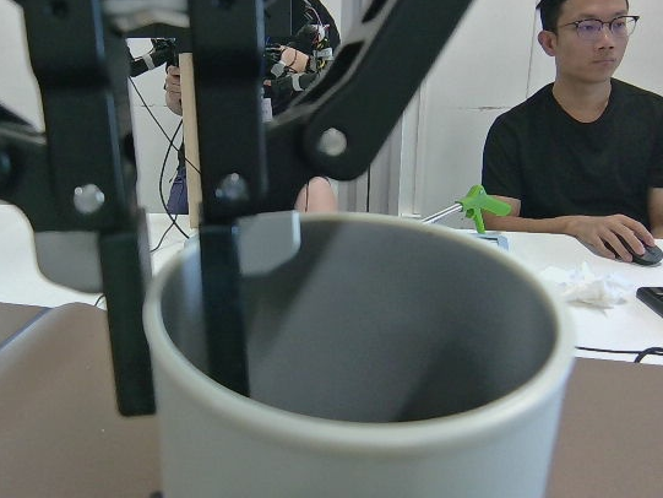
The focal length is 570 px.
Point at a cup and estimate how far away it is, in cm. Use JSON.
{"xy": [411, 353], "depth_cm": 15.4}
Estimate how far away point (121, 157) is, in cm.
10.3
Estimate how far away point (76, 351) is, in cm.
61.2
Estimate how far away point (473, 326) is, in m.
0.14
